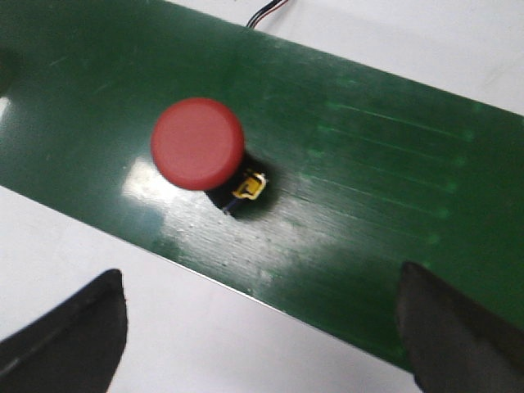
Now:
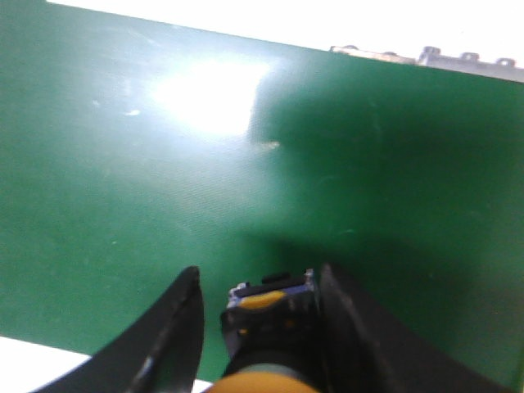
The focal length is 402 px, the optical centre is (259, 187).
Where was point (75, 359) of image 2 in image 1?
[297, 325]
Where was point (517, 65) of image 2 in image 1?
out of view
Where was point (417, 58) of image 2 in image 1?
out of view
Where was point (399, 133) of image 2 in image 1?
out of view
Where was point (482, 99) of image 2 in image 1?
out of view
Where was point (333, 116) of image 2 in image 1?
out of view
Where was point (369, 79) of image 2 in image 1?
out of view
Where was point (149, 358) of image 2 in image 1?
on the gripper
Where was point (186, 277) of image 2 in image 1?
on the gripper
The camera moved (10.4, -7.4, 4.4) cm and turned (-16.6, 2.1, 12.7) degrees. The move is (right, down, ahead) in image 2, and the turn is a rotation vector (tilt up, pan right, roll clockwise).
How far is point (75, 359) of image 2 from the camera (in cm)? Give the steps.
Match in image 1: (297, 325)
Lens distortion: small
Corrected for the turn = (297, 325) rotated by (16.6, -2.1, -12.7) degrees = (296, 195)
Parallax in x = 296 - 75 = 221 px
Pixels from centre = 296 - 259 = 37 px
Depth = (focal length * move right - pixels from centre * move ahead) / parallax = (402 * 10.4 - 37 * 4.4) / 221 = (4180.8 - 162.8) / 221 = 4018 / 221 = 18.2 cm
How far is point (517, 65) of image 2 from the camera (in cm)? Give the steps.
Match in image 1: out of view, so can't triangulate
Depth ≈ 15.5 cm
